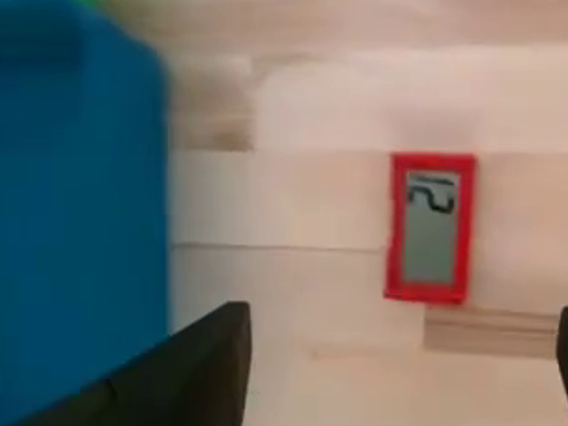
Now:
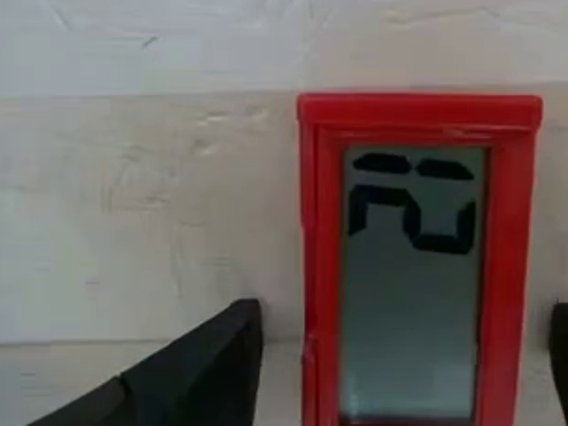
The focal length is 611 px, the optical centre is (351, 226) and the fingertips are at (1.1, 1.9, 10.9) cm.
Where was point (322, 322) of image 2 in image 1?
[398, 239]
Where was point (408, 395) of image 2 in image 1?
[429, 272]
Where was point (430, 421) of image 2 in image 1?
[442, 287]
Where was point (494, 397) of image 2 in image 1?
[460, 275]
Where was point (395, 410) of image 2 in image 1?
[423, 279]
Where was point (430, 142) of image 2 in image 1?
[437, 171]
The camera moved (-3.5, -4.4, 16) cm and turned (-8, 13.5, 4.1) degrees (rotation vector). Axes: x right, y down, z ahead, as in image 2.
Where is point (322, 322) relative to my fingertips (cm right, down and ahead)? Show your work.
In image 1: (398, 239)
Lens distortion: small
Corrected for the turn = (398, 239) rotated by (8, -13.5, -4.1) degrees = (251, 155)
Parallax in y = 155 - 322 = -167 px
Pixels from centre = 155 - 226 = -71 px
Depth = (focal length * move down - pixels from centre * move ahead) / parallax = (611 * (-4.4) - (-71) * 16) / (-167) = (-2688.4 - (-1136)) / (-167) = -1552.4 / (-167) = 9.3 cm
Right of the camera = (x - centre x) * depth / focal length = (322 - 351) * 9.3 / 611 = -0.4 cm
Down from the camera = (y - centre y) * depth / focal length = (322 - 226) * 9.3 / 611 = 1.5 cm
Offset = (right, down, depth) - fingertips = (-0.4, 1.5, 9.3) - (1.1, 1.9, 10.9) = (-1.5, -0.4, -1.6) cm
Between the fingers? yes
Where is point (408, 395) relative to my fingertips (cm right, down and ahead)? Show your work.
In image 1: (429, 272)
Lens distortion: small
Corrected for the turn = (429, 272) rotated by (8, -13.5, -4.1) degrees = (284, 186)
Parallax in y = 186 - 395 = -209 px
Pixels from centre = 186 - 226 = -40 px
Depth = (focal length * move down - pixels from centre * move ahead) / parallax = (611 * (-4.4) - (-40) * 16) / (-209) = (-2688.4 - (-640)) / (-209) = -2048.4 / (-209) = 9.8 cm
Right of the camera = (x - centre x) * depth / focal length = (408 - 351) * 9.8 / 611 = 0.9 cm
Down from the camera = (y - centre y) * depth / focal length = (395 - 226) * 9.8 / 611 = 2.7 cm
Offset = (right, down, depth) - fingertips = (0.9, 2.7, 9.8) - (1.1, 1.9, 10.9) = (-0.2, 0.8, -1.1) cm
Between the fingers? yes
